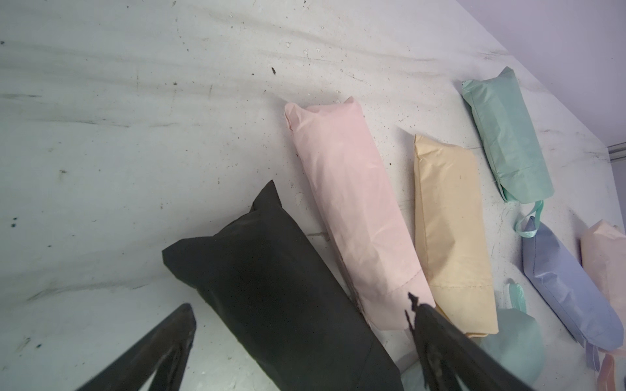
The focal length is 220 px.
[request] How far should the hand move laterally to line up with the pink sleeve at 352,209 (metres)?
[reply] 0.032 to the right
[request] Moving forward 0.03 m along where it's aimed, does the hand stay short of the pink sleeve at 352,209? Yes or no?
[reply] Yes
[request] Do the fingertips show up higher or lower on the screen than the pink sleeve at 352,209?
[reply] Lower
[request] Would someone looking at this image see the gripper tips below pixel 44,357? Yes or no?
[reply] No
